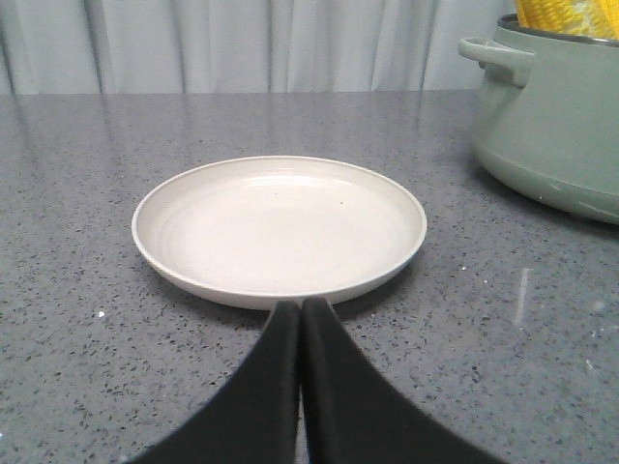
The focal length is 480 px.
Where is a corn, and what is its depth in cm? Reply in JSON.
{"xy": [594, 18], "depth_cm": 34.2}
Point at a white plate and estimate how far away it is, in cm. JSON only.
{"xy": [248, 232], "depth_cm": 34.2}
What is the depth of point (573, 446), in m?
0.202
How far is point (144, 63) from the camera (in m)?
0.703
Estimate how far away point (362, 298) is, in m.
0.286
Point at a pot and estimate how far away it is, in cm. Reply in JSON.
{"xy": [545, 132], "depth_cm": 34.8}
